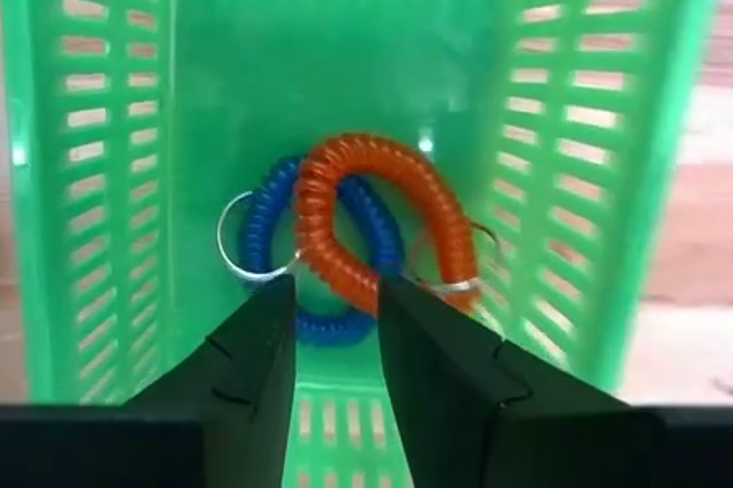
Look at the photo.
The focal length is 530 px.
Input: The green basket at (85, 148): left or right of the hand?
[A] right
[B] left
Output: [B]
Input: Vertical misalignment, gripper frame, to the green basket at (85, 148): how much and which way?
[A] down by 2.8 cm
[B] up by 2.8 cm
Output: [B]
